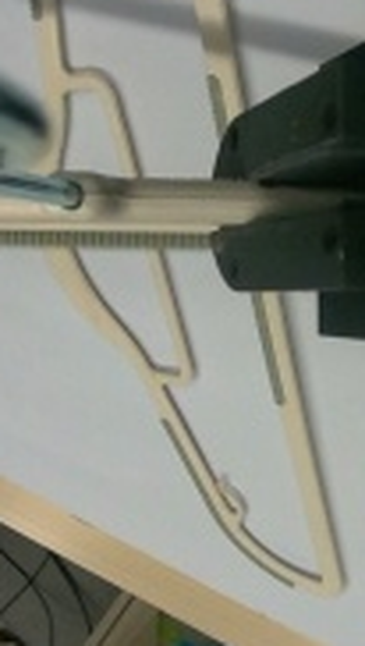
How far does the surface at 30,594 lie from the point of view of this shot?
~82.8 inches
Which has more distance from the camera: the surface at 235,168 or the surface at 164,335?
the surface at 164,335
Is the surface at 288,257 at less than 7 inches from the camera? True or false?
true
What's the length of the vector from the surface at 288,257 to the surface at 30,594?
~85.8 inches
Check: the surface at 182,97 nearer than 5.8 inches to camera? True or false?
false
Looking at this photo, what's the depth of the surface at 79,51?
~12.0 inches
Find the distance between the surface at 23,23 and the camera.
~12.2 inches
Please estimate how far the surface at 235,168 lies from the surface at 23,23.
~9.3 inches
